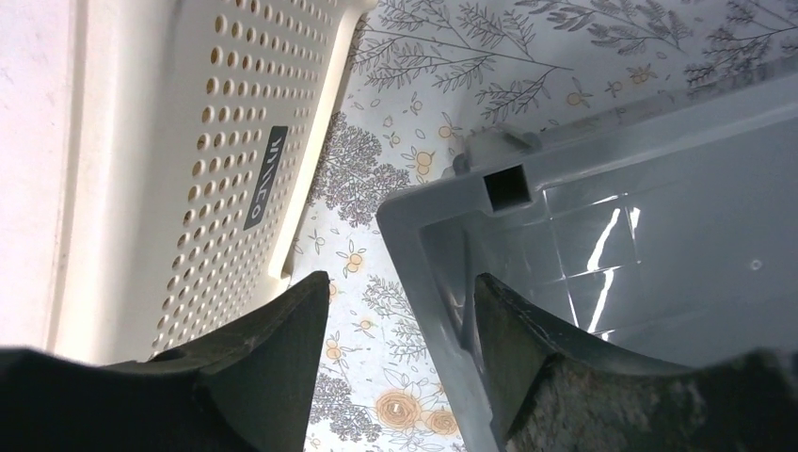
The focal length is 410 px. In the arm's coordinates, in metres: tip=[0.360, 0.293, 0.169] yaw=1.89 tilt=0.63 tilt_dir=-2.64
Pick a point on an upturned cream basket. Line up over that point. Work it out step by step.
Upturned cream basket: pixel (170, 141)
Going straight down, the gripper lands at: (401, 279)
Error right in the picture: about -0.073 m
Error up in the picture: about 0.052 m
Picture right, in the arm's axes = (cos(yaw), sin(yaw)) = (cos(1.89), sin(1.89)) = (-0.314, 0.949)
Picture up, in the arm's axes = (-sin(yaw), cos(yaw)) = (-0.949, -0.314)
Move = error right * picture right + error up * picture up = -0.073 * (-0.314, 0.949) + 0.052 * (-0.949, -0.314) = (-0.026, -0.086) m
Goal = tip + move = (0.360, 0.293) + (-0.026, -0.086) = (0.334, 0.207) m
Distance to move = sqrt((-0.026)^2 + (-0.086)^2) = 0.090 m
Already lined up (within 0.02 m)? 0.090 >= 0.02, so no
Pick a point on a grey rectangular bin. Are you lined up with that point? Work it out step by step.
Grey rectangular bin: pixel (649, 217)
Going straight down, the gripper lands at: (401, 279)
Error right in the picture: about 0.151 m
Error up in the picture: about -0.008 m, after correcting for the viewing angle (in raw pixels, the point is above the landing spot)
Picture right, in the arm's axes = (cos(yaw), sin(yaw)) = (cos(1.89), sin(1.89)) = (-0.314, 0.949)
Picture up, in the arm's axes = (-sin(yaw), cos(yaw)) = (-0.949, -0.314)
Move = error right * picture right + error up * picture up = 0.151 * (-0.314, 0.949) + (-0.008) * (-0.949, -0.314) = (-0.040, 0.146) m
Goal = tip + move = (0.360, 0.293) + (-0.040, 0.146) = (0.320, 0.439) m
Distance to move = sqrt((-0.040)^2 + 0.146^2) = 0.151 m
Lined up (within 0.02 m)? 0.151 >= 0.02, so no
